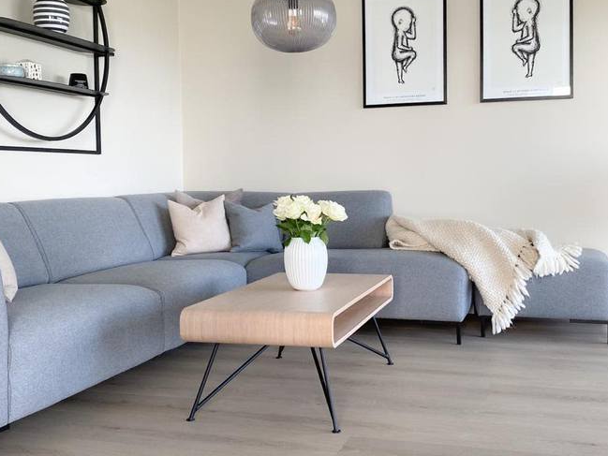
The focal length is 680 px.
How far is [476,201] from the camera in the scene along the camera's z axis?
433cm

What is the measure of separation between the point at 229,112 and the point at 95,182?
121cm

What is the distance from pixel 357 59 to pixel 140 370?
2497 mm

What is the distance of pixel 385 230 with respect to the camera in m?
4.18

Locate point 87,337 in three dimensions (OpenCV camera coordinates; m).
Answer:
(-0.78, 0.39, 2.50)

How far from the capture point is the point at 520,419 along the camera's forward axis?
243 centimetres

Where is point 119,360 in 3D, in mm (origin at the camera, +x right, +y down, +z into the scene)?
(-713, 514, 2684)

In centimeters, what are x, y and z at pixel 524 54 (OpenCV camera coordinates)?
(138, -109, 415)

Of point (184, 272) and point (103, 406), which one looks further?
point (184, 272)

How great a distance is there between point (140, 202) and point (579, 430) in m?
2.71

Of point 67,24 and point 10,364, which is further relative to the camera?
point 67,24

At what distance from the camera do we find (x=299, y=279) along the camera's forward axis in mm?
2796

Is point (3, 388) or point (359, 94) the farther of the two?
point (359, 94)

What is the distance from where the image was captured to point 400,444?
2.24m

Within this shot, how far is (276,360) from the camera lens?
3302 millimetres

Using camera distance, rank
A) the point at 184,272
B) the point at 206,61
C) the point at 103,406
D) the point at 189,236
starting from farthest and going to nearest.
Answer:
the point at 206,61, the point at 189,236, the point at 184,272, the point at 103,406

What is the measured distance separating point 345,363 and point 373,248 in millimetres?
1063

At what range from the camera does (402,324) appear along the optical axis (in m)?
4.12

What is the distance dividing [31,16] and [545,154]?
306 cm

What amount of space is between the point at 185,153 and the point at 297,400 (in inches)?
109

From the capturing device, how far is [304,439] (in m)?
2.30

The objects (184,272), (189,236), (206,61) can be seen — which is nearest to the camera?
(184,272)

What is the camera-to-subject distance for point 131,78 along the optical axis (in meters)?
4.41
